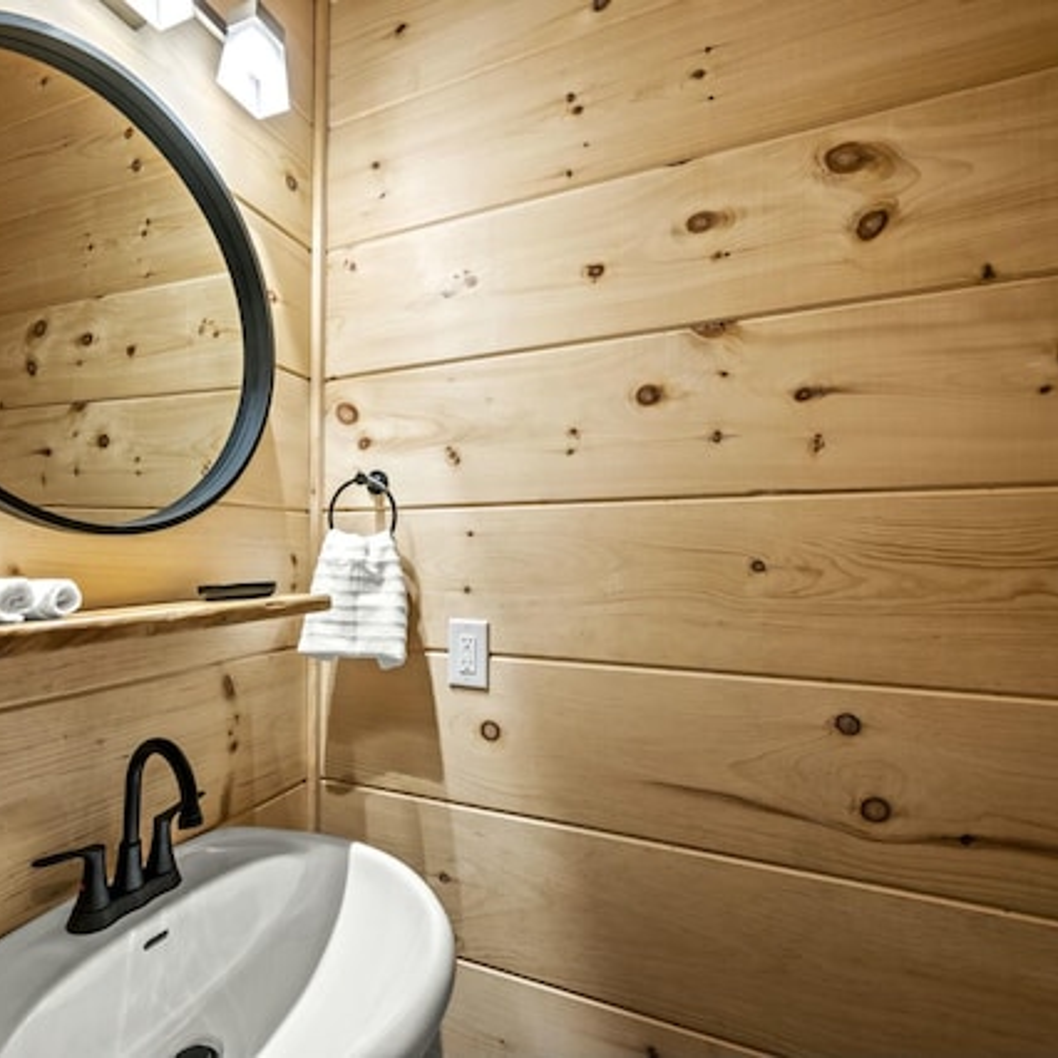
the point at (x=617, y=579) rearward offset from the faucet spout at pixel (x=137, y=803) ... 7.3 inches
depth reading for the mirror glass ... 35.2 inches
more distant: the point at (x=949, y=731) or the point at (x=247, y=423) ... The point at (x=247, y=423)
